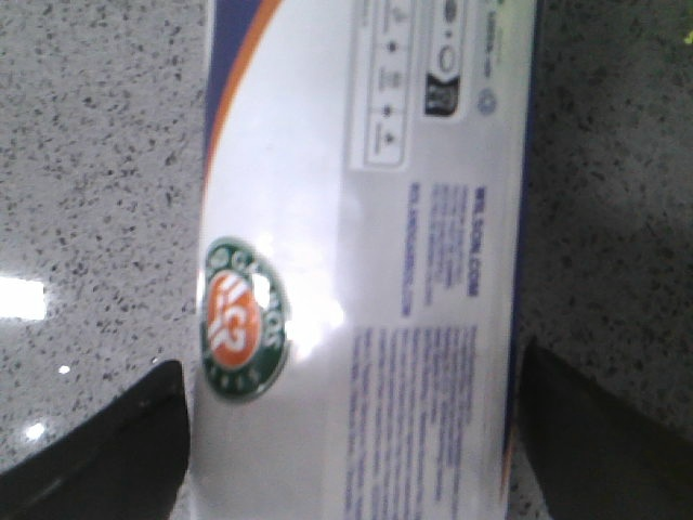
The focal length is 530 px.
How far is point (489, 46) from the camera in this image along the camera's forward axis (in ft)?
0.30

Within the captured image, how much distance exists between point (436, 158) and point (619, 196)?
0.272 feet

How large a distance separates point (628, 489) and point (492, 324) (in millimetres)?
33

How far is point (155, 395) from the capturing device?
96 mm

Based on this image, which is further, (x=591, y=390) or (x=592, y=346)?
(x=592, y=346)

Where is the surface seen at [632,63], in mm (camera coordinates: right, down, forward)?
(78, -50, 145)

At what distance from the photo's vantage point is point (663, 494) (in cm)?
6.6

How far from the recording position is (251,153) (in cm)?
9.3

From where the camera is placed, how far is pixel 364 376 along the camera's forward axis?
9.1 cm

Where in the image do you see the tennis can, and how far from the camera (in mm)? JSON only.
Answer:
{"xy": [363, 261], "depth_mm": 90}

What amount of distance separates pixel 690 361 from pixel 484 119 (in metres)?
0.10

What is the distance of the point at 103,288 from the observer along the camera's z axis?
0.19 m

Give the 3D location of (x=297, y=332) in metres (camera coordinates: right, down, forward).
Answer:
(-0.008, 0.015, 0.092)

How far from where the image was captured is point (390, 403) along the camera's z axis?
0.09 metres

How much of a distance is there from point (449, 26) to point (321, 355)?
5.9cm

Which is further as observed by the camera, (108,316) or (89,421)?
(108,316)

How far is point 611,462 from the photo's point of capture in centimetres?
7.9

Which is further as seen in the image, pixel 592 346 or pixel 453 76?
pixel 592 346
